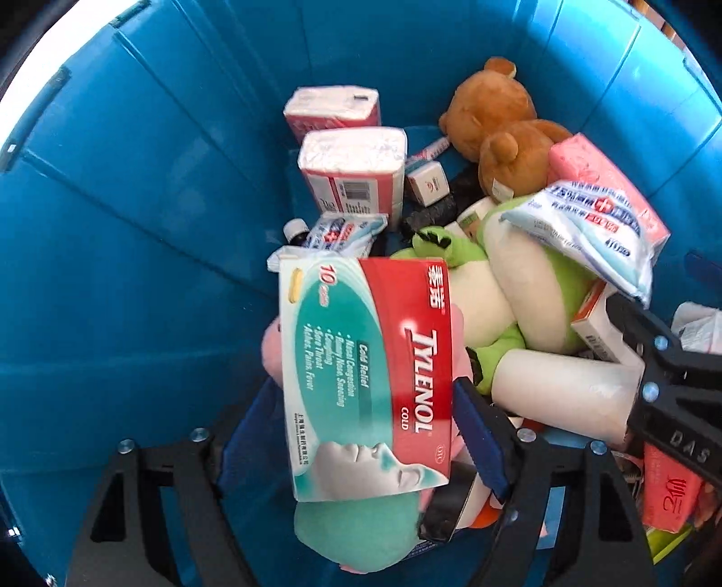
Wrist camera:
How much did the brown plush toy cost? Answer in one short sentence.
The photo can't tell me what the brown plush toy cost.
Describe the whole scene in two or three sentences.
A blue bin holds a jumble of plush toys, tissue packs, small boxes and other packaged goods. A red, white and teal medicine box is in the foreground between the black fingers of a gripper.
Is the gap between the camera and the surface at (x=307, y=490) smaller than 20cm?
Yep.
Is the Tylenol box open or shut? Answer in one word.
Shut
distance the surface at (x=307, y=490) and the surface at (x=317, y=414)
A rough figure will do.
4cm.
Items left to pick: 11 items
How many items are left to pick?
11 items
